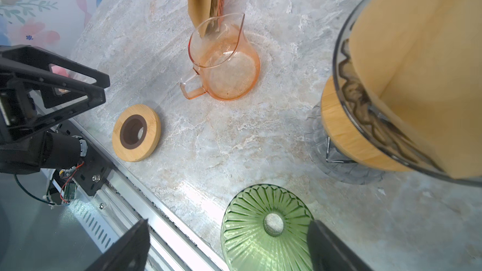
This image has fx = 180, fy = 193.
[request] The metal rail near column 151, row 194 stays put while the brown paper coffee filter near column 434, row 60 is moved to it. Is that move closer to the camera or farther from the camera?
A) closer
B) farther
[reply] B) farther
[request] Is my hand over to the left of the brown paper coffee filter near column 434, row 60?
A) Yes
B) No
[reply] A) Yes
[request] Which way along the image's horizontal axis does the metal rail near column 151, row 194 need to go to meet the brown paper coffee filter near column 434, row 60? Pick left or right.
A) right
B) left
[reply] A) right
